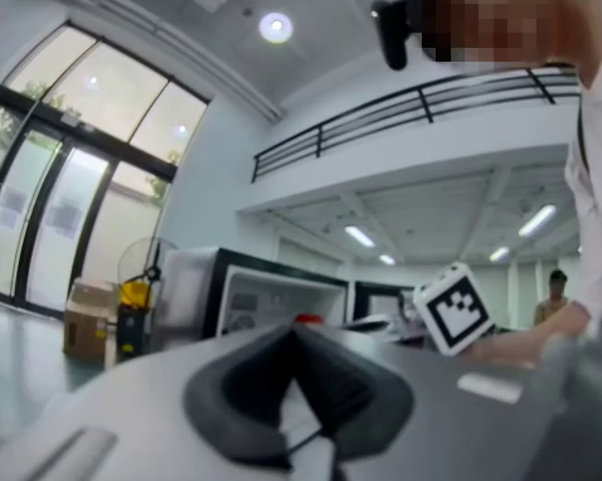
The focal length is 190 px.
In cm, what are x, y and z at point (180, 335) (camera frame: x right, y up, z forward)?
(-19.9, -16.3, 26.9)

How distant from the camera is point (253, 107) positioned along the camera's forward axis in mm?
3528

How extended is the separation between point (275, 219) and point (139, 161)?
8.752 ft

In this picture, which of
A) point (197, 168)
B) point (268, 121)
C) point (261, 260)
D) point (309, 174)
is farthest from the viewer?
point (268, 121)

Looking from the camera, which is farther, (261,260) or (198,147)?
(198,147)

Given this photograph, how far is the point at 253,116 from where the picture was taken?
11.856 feet

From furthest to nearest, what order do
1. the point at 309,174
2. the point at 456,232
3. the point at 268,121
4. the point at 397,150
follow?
1. the point at 268,121
2. the point at 456,232
3. the point at 309,174
4. the point at 397,150

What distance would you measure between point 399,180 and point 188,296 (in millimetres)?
2125

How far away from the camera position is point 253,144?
11.815ft

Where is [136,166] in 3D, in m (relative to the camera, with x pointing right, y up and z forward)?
(-2.503, 1.105, 2.195)

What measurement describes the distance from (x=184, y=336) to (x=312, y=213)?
11.226 feet

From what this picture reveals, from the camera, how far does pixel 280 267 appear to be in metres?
0.343

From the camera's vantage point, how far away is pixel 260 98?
10.812ft

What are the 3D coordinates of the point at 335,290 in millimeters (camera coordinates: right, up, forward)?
(101, -145, 542)

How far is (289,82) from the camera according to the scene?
3438mm

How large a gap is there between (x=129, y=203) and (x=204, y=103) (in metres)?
2.457

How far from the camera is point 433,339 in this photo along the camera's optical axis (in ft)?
0.486

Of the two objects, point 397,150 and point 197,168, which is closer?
point 397,150

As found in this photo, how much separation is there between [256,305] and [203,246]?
263.0 cm

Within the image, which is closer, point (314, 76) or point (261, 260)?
point (261, 260)

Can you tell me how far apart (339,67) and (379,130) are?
190.0 centimetres

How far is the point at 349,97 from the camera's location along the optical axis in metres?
2.624

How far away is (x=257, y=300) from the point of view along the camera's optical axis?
54.6 cm
